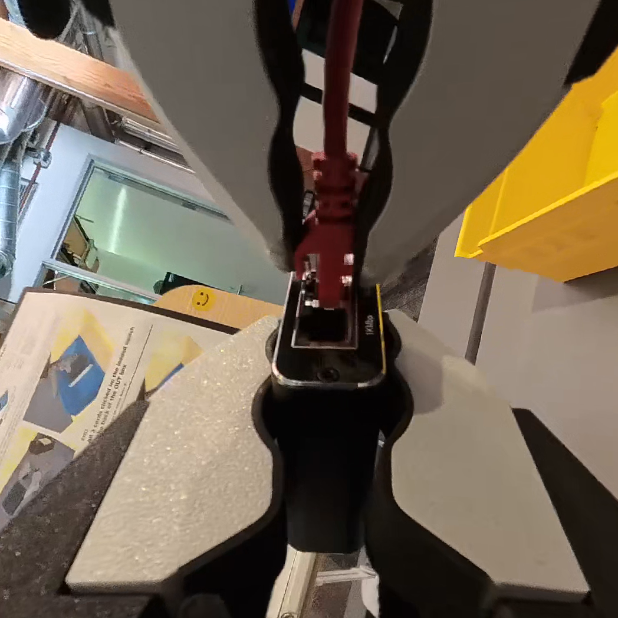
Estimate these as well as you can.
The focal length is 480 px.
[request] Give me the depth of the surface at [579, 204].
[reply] 28.5 centimetres
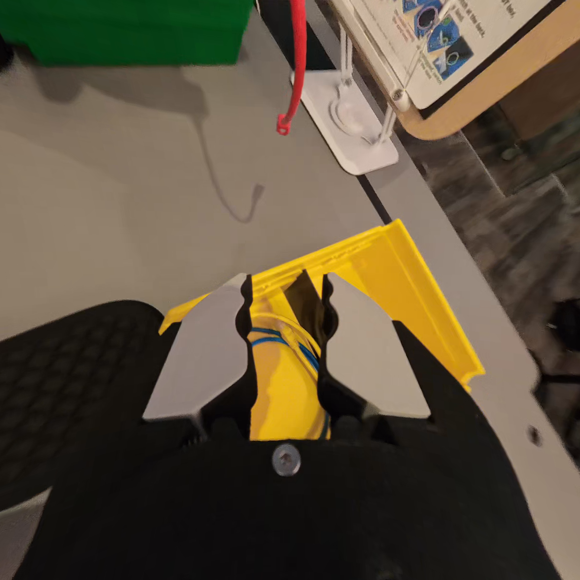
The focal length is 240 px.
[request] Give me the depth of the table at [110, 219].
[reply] 27.5 centimetres
